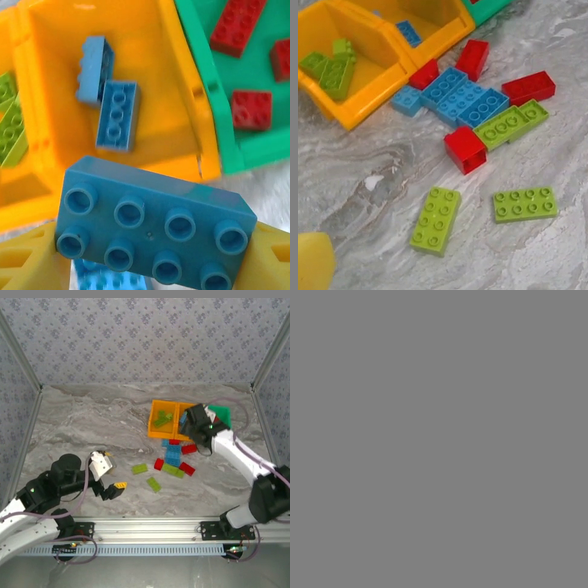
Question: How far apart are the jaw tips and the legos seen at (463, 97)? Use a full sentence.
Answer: The separation between the fingertips and the legos seen at (463, 97) measures 13.5 inches.

